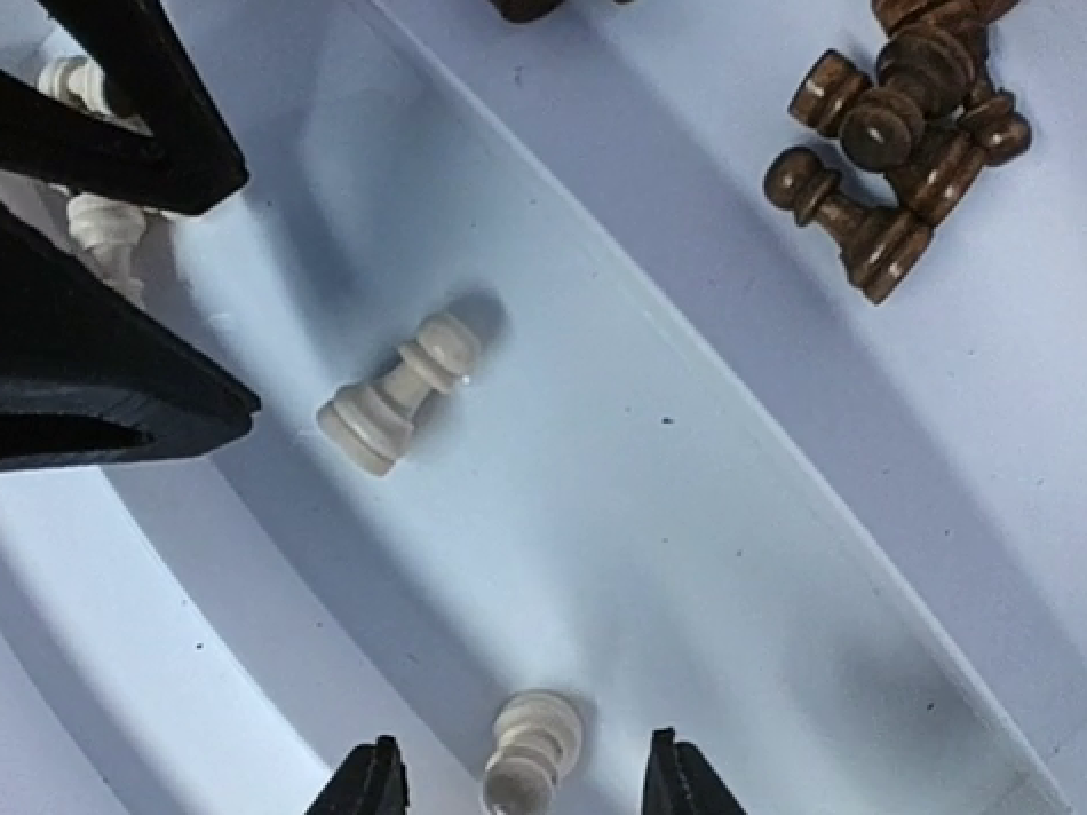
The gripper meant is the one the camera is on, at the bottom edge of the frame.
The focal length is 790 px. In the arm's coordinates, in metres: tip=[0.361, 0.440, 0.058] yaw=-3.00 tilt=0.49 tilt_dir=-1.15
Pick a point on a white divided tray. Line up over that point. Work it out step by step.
White divided tray: pixel (925, 552)
Where the gripper would land: (554, 691)
Offset right in the picture ≈ 0.064 m
Offset up in the picture ≈ 0.022 m
Picture right, in the arm's axes = (cos(yaw), sin(yaw)) = (cos(-3.00), sin(-3.00)) = (-0.990, -0.141)
Picture up, in the arm's axes = (-sin(yaw), cos(yaw)) = (0.141, -0.990)
Move = offset right · picture right + offset up · picture up = 0.064 · (-0.990, -0.141) + 0.022 · (0.141, -0.990) = (-0.060, -0.031) m
Target = tip + move = (0.361, 0.440) + (-0.060, -0.031) = (0.301, 0.409) m
Length of the move = √((-0.060)² + (-0.031)²) = 0.068 m
Lined up before moving (within 0.02 m)? 0.068 ≥ 0.02, so no
